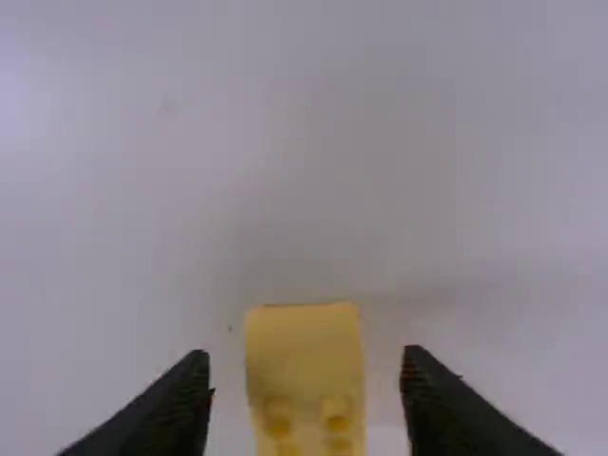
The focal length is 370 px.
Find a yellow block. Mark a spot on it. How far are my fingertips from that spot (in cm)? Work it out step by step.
Where the fingertips would meet: at (307, 368), depth ~ 9.5 cm
Yellow block: at (305, 353), depth ~ 8.6 cm
Forward = object depth - fingertip depth = 8.6 - 9.5 = -0.9 cm
Right of the fingertips ~ -0.1 cm
Down from the fingertips ~ -0.7 cm
Straight-line distance = sqrt(forward**2 + right**2 + down**2) = sqrt((-0.9)**2 + (-0.1)**2 + (-0.7)**2) = 1.1 cm
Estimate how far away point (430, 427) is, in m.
0.077
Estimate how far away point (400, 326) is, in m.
0.114
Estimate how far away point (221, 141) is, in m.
0.097
